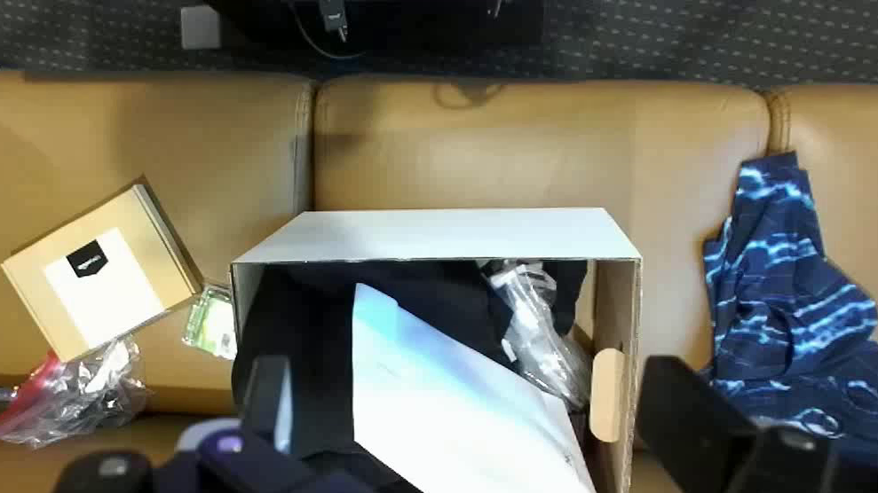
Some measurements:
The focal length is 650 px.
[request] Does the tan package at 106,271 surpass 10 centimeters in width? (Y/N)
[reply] Y
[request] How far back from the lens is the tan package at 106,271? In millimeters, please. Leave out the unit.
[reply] 893
